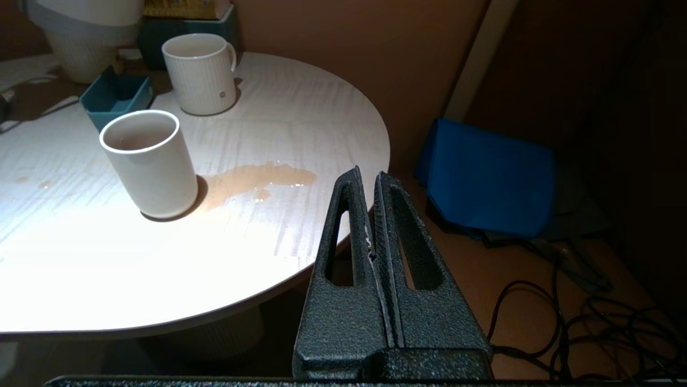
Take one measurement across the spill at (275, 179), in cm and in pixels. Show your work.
Physical span ≈ 13.4 cm
Edges: (208, 190), (315, 174)
Apparent span = √((315 - 208)² + (190 - 174)²) = 108 px
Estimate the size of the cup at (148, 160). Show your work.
Physical span ≈ 11.6 cm
Edges: (133, 112), (166, 217)
Apparent span = √((166 - 133)² + (217 - 112)²) = 110 px
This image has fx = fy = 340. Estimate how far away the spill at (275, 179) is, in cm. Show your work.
Distance from the camera = focal length · physical span / apparent span = 340 · 13.4 / 108 = 42.2 cm
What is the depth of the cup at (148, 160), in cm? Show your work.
Distance from the camera = focal length · physical span / apparent span = 340 · 11.6 / 110 = 35.9 cm
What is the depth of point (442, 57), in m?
0.768
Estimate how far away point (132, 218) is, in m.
0.385
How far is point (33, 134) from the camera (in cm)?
48.7
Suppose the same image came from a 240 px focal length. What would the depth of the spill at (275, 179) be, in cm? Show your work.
Distance from the camera = focal length · physical span / apparent span = 240 · 13.4 / 108 = 29.8 cm
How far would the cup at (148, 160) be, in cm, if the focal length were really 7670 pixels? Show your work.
Distance from the camera = focal length · physical span / apparent span = 7670 · 11.6 / 110 = 808.8 cm
